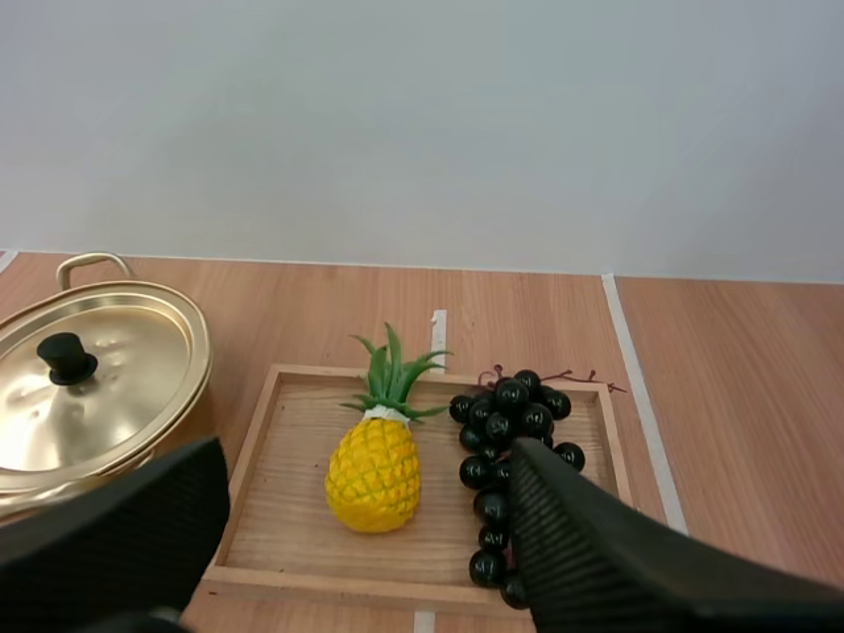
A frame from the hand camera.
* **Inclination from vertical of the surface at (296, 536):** 90°
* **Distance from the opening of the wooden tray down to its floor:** 0.6 inches
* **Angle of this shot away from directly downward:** 44°
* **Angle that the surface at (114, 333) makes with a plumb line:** 82°
